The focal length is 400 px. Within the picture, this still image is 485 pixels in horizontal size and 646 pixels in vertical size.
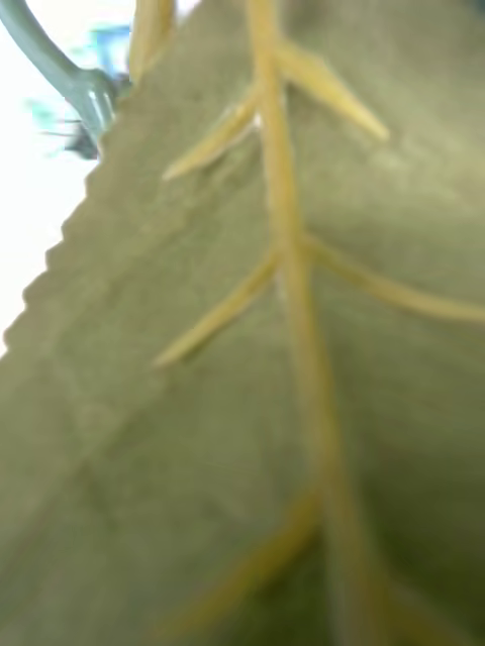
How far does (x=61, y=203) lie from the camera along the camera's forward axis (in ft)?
1.306

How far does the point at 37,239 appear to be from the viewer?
0.423 metres

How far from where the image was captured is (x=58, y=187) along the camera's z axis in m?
0.392

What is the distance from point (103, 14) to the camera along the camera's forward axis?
1.062 feet
